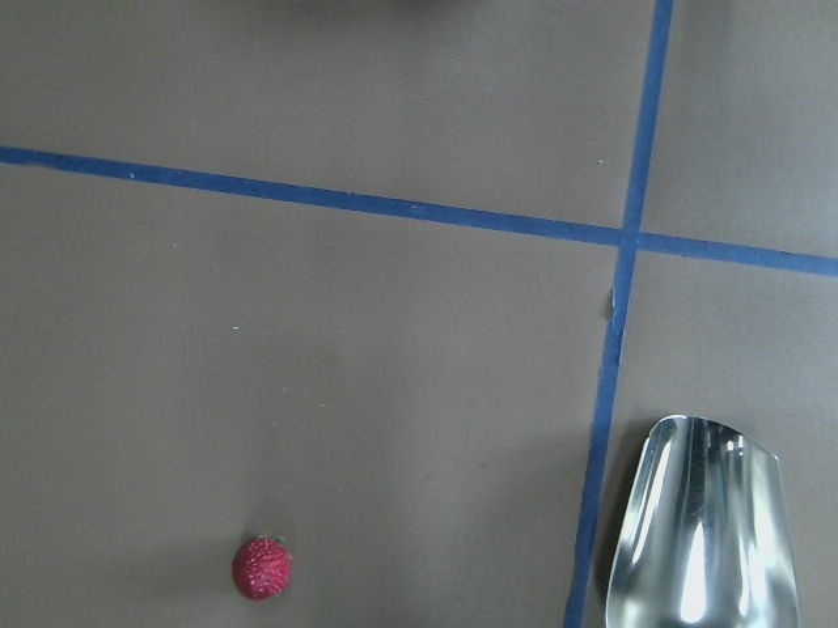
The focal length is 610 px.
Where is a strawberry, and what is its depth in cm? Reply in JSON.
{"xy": [263, 561], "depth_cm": 32.3}
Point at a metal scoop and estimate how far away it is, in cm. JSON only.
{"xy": [702, 561], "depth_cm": 31.8}
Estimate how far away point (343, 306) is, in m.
0.345
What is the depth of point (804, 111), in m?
0.340
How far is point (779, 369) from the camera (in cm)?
33.9
